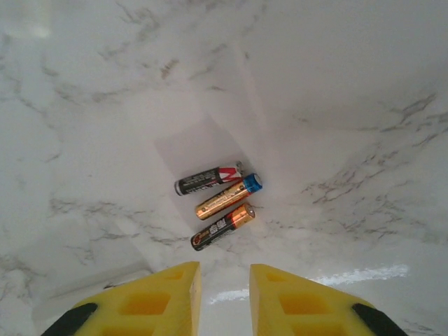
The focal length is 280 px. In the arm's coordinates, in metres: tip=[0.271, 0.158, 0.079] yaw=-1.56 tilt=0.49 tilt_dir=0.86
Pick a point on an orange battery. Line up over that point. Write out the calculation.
Orange battery: pixel (224, 225)
Spot straight below the gripper: (271, 221)
Error right in the image ~ -0.024 m
Error up in the image ~ -0.003 m
Image right, in the arm's axes = (cos(yaw), sin(yaw)) = (cos(-1.56), sin(-1.56)) = (0.011, -1.000)
Image up, in the arm's axes = (-sin(yaw), cos(yaw)) = (1.000, 0.011)
Move = error right * image right + error up * image up = -0.024 * (0.011, -1.000) + (-0.003) * (1.000, 0.011) = (-0.003, 0.024) m
Goal = tip + move = (0.271, 0.158) + (-0.003, 0.024) = (0.268, 0.182) m
Distance to move = sqrt((-0.003)**2 + 0.024**2) = 0.024 m
Lined up before the move (within 0.02 m)? 0.024 >= 0.02, so no
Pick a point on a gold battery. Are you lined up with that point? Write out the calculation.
Gold battery: pixel (229, 195)
Spot straight below the gripper: (271, 221)
Error right in the image ~ -0.022 m
Error up in the image ~ 0.015 m
Image right, in the arm's axes = (cos(yaw), sin(yaw)) = (cos(-1.56), sin(-1.56)) = (0.011, -1.000)
Image up, in the arm's axes = (-sin(yaw), cos(yaw)) = (1.000, 0.011)
Move = error right * image right + error up * image up = -0.022 * (0.011, -1.000) + 0.015 * (1.000, 0.011) = (0.015, 0.022) m
Goal = tip + move = (0.271, 0.158) + (0.015, 0.022) = (0.286, 0.180) m
Distance to move = sqrt(0.015**2 + 0.022**2) = 0.027 m
Lined up (within 0.02 m)? 0.027 >= 0.02, so no
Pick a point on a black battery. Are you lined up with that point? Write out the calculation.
Black battery: pixel (208, 180)
Spot straight below the gripper: (271, 221)
Error right in the image ~ -0.034 m
Error up in the image ~ 0.022 m
Image right, in the arm's axes = (cos(yaw), sin(yaw)) = (cos(-1.56), sin(-1.56)) = (0.011, -1.000)
Image up, in the arm's axes = (-sin(yaw), cos(yaw)) = (1.000, 0.011)
Move = error right * image right + error up * image up = -0.034 * (0.011, -1.000) + 0.022 * (1.000, 0.011) = (0.022, 0.034) m
Goal = tip + move = (0.271, 0.158) + (0.022, 0.034) = (0.293, 0.192) m
Distance to move = sqrt(0.022**2 + 0.034**2) = 0.040 m
Lined up (within 0.02 m)? 0.040 >= 0.02, so no
